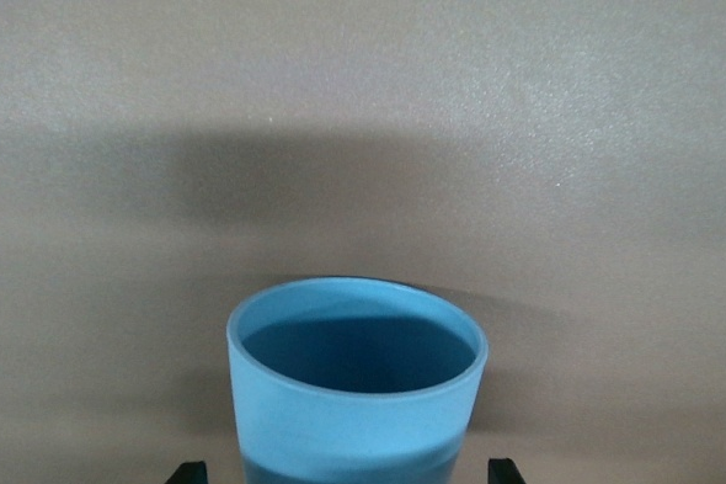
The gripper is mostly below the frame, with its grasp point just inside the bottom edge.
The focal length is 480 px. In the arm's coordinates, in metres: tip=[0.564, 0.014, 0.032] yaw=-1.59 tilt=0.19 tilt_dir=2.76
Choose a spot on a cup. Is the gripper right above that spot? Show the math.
Cup: pixel (357, 370)
Going straight down, the gripper lands at: (349, 471)
Gap right in the image ≈ 0.000 m
Gap up in the image ≈ 0.023 m
Image right, in the arm's axes = (cos(yaw), sin(yaw)) = (cos(-1.59), sin(-1.59)) = (-0.019, -1.000)
Image up, in the arm's axes = (-sin(yaw), cos(yaw)) = (1.000, -0.019)
Move = gap right · image right + gap up · image up = 0.000 · (-0.019, -1.000) + 0.023 · (1.000, -0.019) = (0.023, 0.000) m
Goal = tip + move = (0.564, 0.014) + (0.023, 0.000) = (0.587, 0.014) m
Length of the move = √(0.023² + 0.000²) = 0.023 m
Lined up (within 0.02 m)? 0.023 ≥ 0.02, so no
